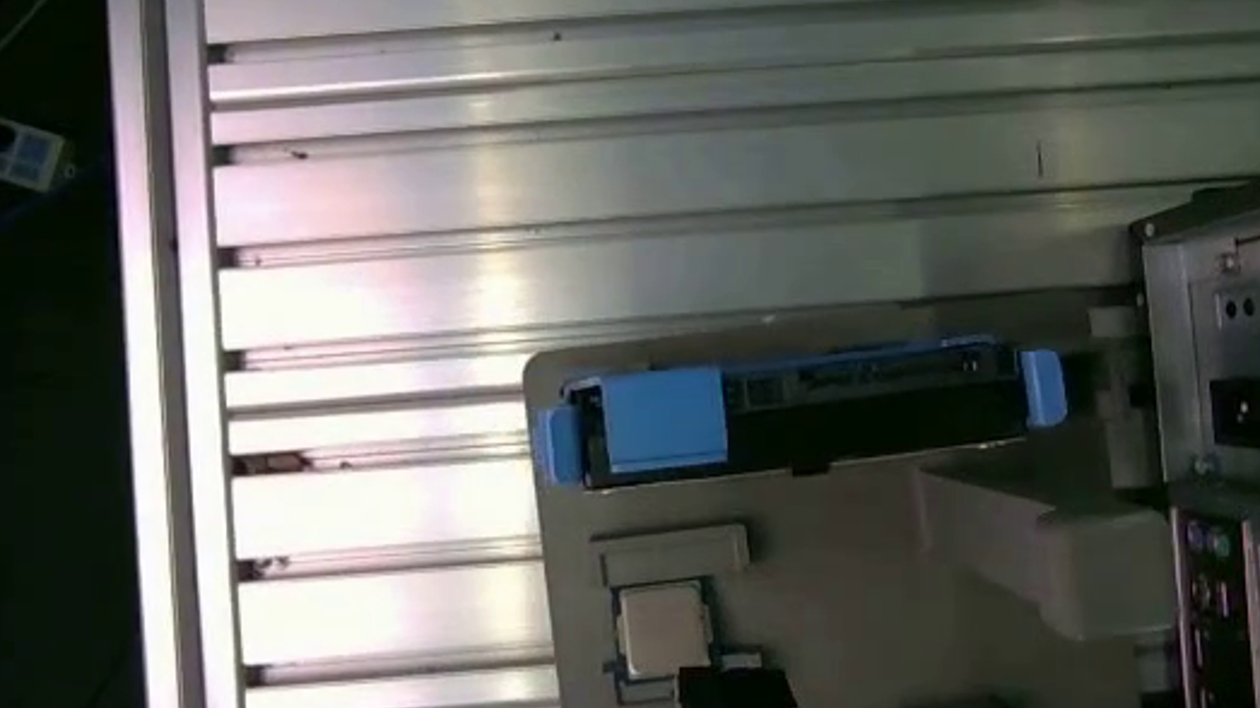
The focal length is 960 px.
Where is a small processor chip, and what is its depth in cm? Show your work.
Location: (668, 627)
Edges: (617, 637), (710, 625)
Span in pixels = sqrt((710 - 617)^2 + (637 - 625)^2) = 94 px
Physical span: about 3.4 cm
Distance = focal length * physical span / span in pixels = 960 * 3.4 / 94 = 34.7 cm
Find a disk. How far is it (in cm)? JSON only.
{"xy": [791, 425], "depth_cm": 21.3}
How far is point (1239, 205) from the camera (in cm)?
30.4
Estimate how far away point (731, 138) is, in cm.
37.4
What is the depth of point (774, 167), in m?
0.374
